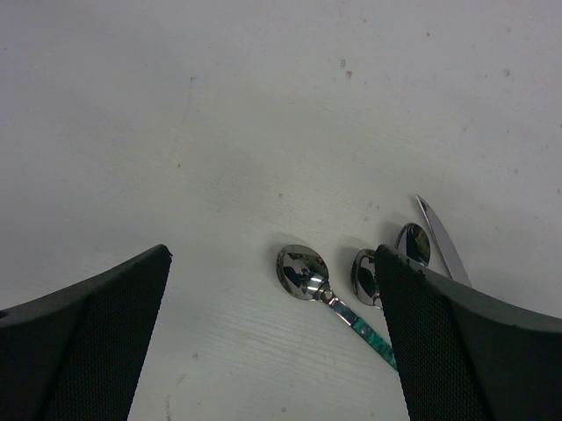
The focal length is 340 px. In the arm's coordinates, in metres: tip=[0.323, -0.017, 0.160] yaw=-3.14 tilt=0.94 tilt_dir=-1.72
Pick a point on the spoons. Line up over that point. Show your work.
Spoons: pixel (302, 270)
Where the gripper would land: (238, 255)
Offset right in the picture ≈ 0.050 m
Offset up in the picture ≈ -0.011 m
Picture right, in the arm's axes = (cos(yaw), sin(yaw)) = (cos(-3.14), sin(-3.14)) = (-1.000, -0.002)
Picture up, in the arm's axes = (-sin(yaw), cos(yaw)) = (0.002, -1.000)
Move = offset right × picture right + offset up × picture up = 0.050 × (-1.000, -0.002) + (-0.011) × (0.002, -1.000) = (-0.050, 0.011) m
New position = tip + move = (0.323, -0.017) + (-0.050, 0.011) = (0.273, -0.006) m
Distance to move = √((-0.050)² + 0.011²) = 0.051 m
Lined up to begin with (within 0.02 m)? 0.051 ≥ 0.02, so no
